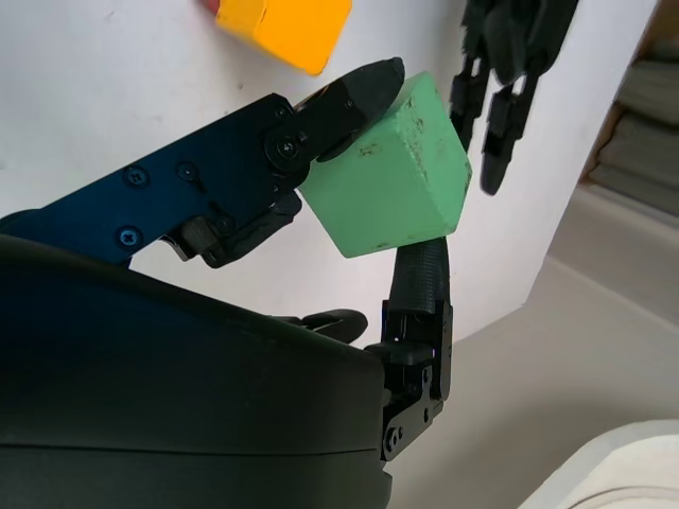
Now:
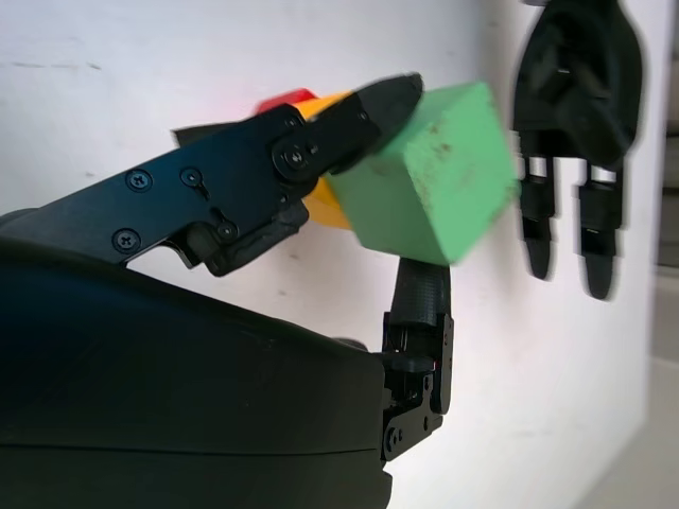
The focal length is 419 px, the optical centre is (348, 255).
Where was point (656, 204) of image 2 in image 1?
[599, 126]
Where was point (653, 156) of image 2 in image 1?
[612, 79]
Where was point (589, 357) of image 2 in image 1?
[491, 244]
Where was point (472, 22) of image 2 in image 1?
out of view
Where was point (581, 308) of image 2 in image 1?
[496, 201]
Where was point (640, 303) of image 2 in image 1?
[553, 211]
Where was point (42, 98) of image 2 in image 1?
out of view
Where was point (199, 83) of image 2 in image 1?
out of view
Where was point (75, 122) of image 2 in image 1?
out of view
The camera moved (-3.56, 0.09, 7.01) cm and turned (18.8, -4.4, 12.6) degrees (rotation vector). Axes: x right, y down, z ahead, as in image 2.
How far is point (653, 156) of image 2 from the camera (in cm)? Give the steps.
Match in image 1: (612, 79)
Lens distortion: small
With the camera's turn undone = (612, 79) rotated by (-18.8, 4.4, -12.6) degrees = (601, 168)
Disparity in x = 601 − 653 = -52 px
Pixels from centre = 601 − 348 = 253 px
Depth = (focal length × move right − pixels from centre × move ahead) ÷ disparity = (419 × (-3.56) − 253 × 7.01) ÷ (-52) = (-1491.64 − 1773.53) ÷ (-52) = -3265.17 ÷ (-52) = 62.8 cm
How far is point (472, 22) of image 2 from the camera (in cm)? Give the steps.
Match in image 1: out of view, so can't triangulate
Depth by eye ≈ 34.4 cm
